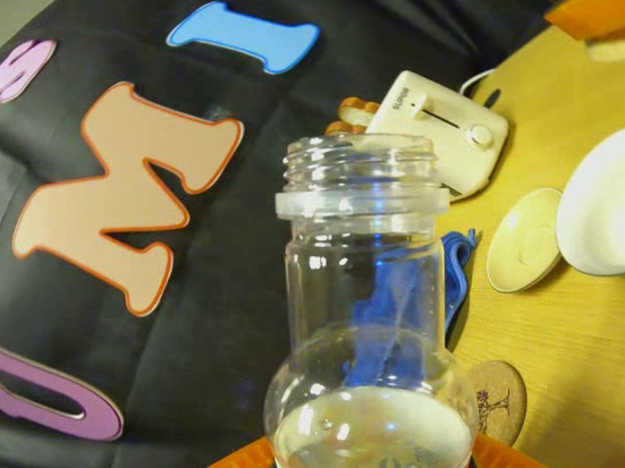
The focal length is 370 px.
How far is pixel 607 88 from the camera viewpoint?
8.86 inches

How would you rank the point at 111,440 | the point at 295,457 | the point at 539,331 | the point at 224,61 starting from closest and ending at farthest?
the point at 295,457
the point at 539,331
the point at 111,440
the point at 224,61

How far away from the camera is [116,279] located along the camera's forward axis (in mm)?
494

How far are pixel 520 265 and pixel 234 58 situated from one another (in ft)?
1.98

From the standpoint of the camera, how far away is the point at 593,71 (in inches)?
10.03

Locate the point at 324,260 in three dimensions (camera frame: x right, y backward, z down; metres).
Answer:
(0.003, -0.083, 0.007)

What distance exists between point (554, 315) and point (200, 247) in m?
0.46

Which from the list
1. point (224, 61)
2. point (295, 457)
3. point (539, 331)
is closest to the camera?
point (295, 457)

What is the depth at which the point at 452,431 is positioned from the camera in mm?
75

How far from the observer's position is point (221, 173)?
542 millimetres

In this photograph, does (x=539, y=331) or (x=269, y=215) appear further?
(x=269, y=215)

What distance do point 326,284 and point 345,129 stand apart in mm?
407

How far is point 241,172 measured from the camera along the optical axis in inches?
21.51

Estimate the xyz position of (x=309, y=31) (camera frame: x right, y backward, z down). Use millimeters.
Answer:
(-26, -610, -453)

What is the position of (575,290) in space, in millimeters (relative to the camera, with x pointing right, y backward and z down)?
(159, -176, 35)

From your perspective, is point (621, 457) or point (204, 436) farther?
point (204, 436)

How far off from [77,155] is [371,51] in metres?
0.56

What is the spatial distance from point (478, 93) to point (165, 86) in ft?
1.88

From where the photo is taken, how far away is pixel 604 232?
14.2 cm

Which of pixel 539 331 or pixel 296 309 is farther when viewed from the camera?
pixel 539 331

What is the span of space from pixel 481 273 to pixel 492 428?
0.16 m

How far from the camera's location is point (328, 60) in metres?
0.60

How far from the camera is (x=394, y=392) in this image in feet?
0.25
